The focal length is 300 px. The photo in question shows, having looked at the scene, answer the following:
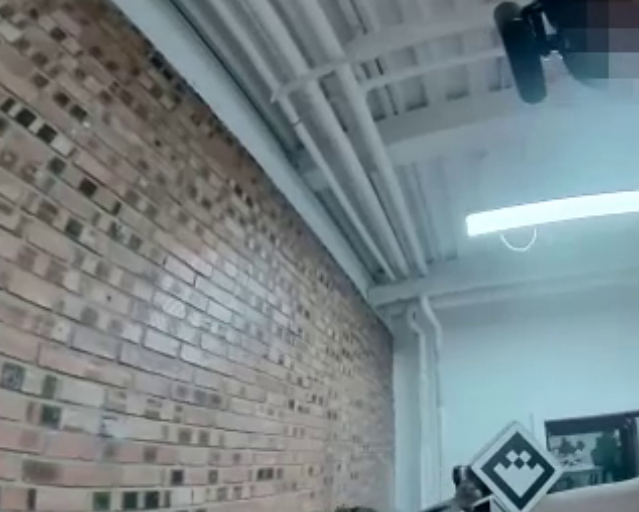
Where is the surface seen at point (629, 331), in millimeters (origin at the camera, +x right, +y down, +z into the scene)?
(3029, 525, 2046)

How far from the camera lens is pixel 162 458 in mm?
667

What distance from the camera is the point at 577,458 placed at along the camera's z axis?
1.68m

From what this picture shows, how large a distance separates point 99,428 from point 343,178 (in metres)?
1.68

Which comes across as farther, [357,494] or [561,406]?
[561,406]

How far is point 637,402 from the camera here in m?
1.70

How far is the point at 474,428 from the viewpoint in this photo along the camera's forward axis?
7.559ft

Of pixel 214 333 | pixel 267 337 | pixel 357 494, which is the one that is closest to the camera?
pixel 214 333

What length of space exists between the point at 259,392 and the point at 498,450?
3.440 feet

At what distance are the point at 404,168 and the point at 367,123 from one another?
23.63 inches

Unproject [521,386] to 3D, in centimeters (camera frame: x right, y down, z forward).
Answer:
(192.0, 114.7, 231.2)

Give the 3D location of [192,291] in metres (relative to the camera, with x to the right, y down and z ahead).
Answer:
(-0.412, 0.101, 0.970)

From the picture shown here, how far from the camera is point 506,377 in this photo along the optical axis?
7.911 ft

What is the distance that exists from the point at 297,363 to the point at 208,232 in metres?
0.73

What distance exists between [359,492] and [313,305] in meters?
1.35

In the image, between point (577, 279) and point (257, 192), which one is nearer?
point (257, 192)

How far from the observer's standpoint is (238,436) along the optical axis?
3.078 feet

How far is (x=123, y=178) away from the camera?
2.758 ft

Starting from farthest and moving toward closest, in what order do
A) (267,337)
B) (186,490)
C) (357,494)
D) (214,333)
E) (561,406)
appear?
(561,406)
(357,494)
(267,337)
(214,333)
(186,490)

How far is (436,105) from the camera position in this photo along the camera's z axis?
69.24 inches

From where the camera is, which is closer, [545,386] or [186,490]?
[186,490]

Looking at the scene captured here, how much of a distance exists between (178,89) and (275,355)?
3.686 ft

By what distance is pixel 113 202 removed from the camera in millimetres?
794
